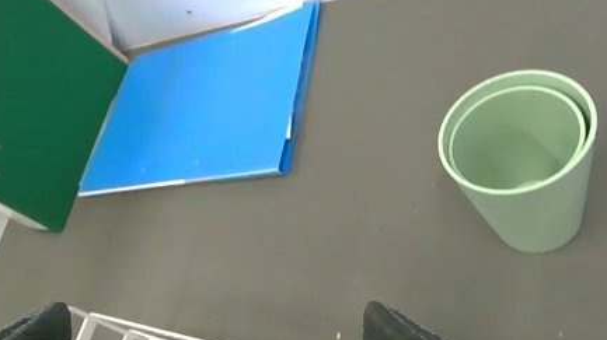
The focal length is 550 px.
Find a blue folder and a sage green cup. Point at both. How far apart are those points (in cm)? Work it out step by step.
Blue folder: pixel (206, 109), depth: about 68.3 cm
Sage green cup: pixel (517, 136), depth: about 38.8 cm
Gap across the image: about 25.0 cm
Depth gap = 68.3 - 38.8 = 29.5 cm
Total distance = sqrt(gap across the image^2 + depth gap^2) = sqrt(25.0^2 + 29.5^2) = 38.7 cm
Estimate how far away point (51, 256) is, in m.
0.757
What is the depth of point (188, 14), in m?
0.753
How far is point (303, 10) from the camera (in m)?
0.660
